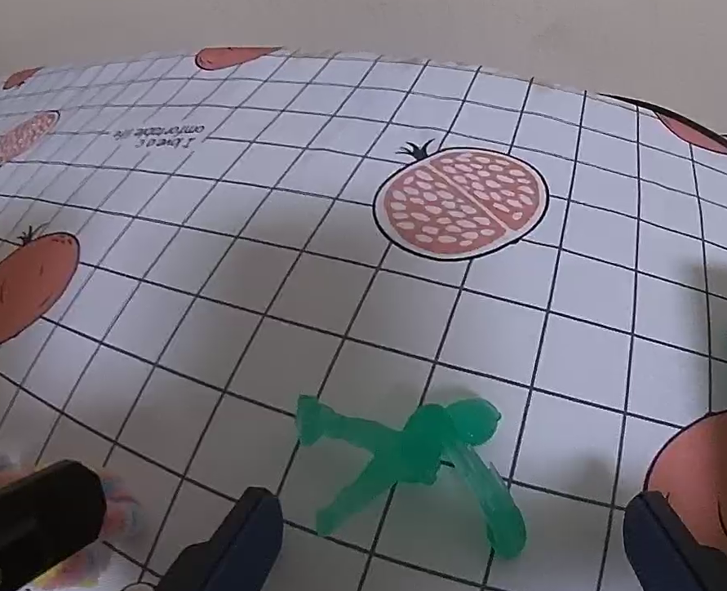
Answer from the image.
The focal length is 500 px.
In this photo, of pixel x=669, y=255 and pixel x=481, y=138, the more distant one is pixel x=481, y=138.
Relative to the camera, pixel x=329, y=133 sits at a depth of twenty-three centimetres.
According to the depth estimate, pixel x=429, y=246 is eighteen centimetres from the camera.
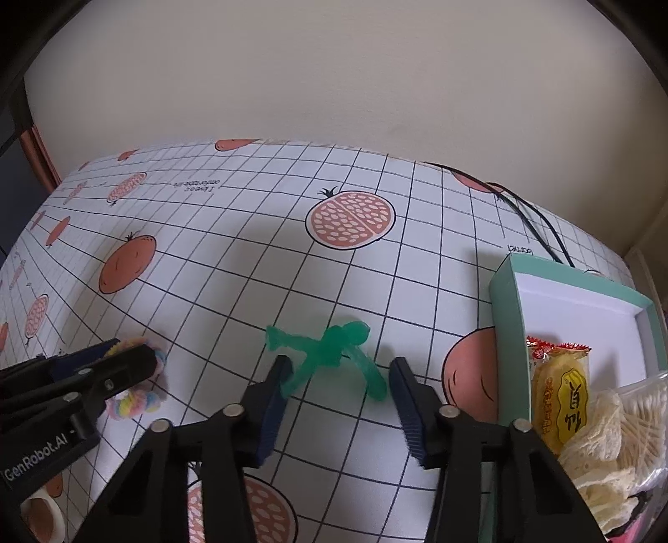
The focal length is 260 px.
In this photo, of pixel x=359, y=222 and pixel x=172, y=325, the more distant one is pixel x=359, y=222.
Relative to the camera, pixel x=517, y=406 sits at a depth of nine centimetres.
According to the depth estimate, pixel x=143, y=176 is twenty-five centimetres from the camera.
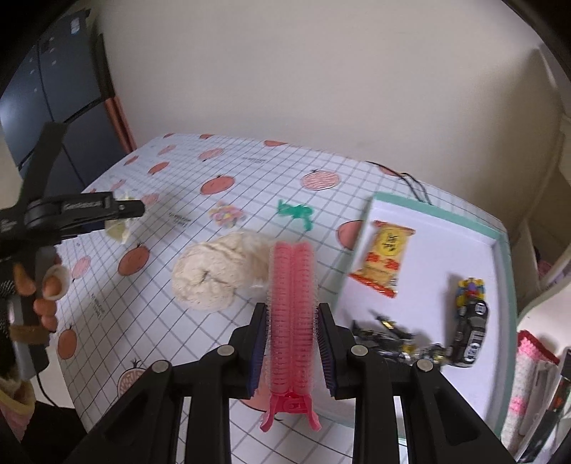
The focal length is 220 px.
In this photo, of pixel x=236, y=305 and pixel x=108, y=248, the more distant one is pixel x=108, y=248.
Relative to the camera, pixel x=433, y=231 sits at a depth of twenty-seven centimetres.
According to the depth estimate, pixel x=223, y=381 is seven centimetres from the camera.
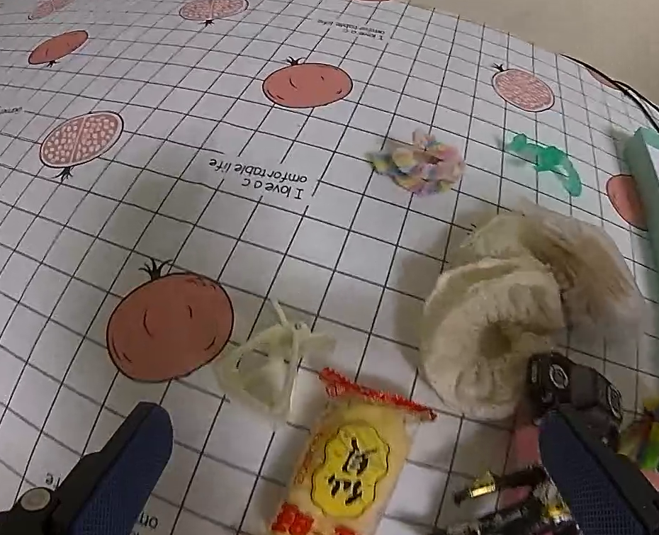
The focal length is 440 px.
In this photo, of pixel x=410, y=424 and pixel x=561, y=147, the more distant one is pixel x=561, y=147.
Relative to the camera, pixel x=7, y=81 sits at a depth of thirty-three centimetres.
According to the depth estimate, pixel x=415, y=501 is eighteen centimetres from the camera.
